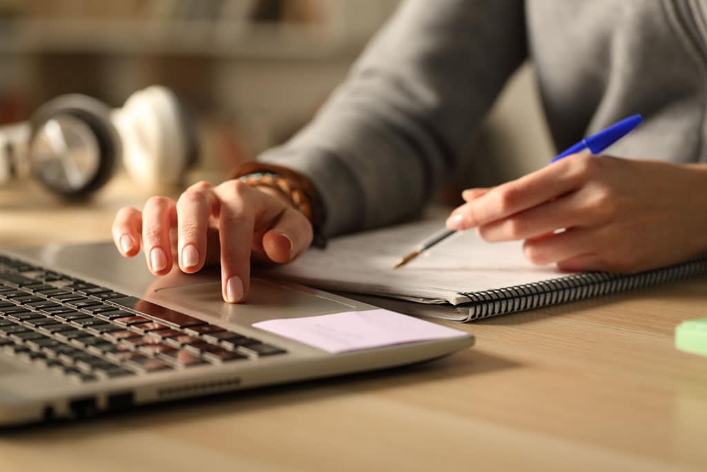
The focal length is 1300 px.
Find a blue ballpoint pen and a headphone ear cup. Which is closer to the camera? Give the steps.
Blue ballpoint pen: pixel (576, 148), depth ≈ 66.2 cm
Headphone ear cup: pixel (154, 137), depth ≈ 98.6 cm
Comparison: 66.2 < 98.6
Answer: blue ballpoint pen
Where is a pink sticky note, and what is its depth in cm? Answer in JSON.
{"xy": [357, 330], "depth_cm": 51.4}
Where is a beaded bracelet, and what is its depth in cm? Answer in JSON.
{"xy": [289, 189], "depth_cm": 72.7}
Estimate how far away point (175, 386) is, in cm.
45.9
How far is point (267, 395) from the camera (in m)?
0.480
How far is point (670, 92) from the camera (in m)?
0.777
